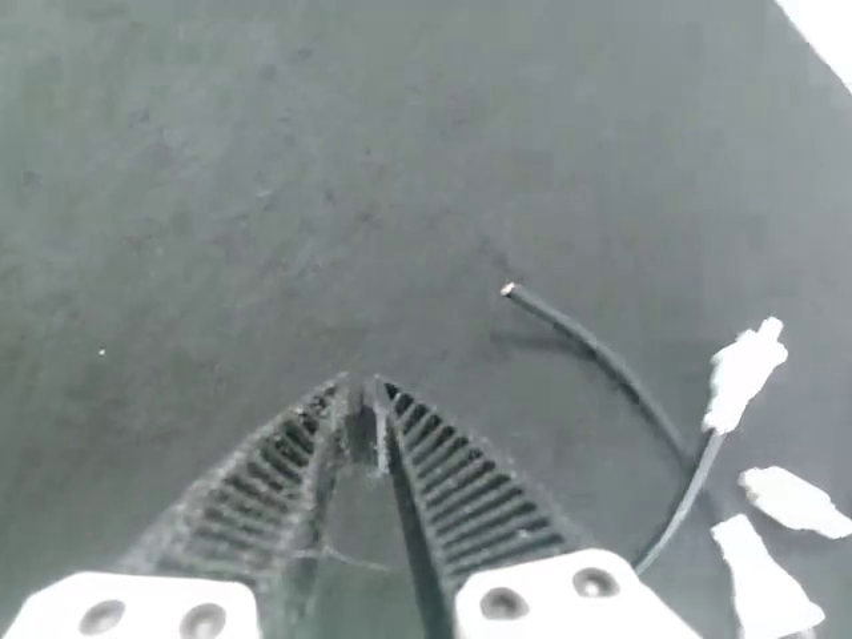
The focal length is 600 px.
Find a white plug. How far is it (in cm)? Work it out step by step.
Position in the image: (743, 365)
Edge pixels: (703, 421), (777, 320)
Size in the image = sqrt((777 - 703)**2 + (421 - 320)**2) = 125 px
Physical size ~ 5.3 cm
Distance from the camera = focal length * physical size / size in the image = 600 * 5.3 / 125 = 25.4 cm
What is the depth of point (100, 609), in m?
0.073
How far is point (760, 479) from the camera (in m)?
0.237
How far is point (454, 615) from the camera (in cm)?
7.6
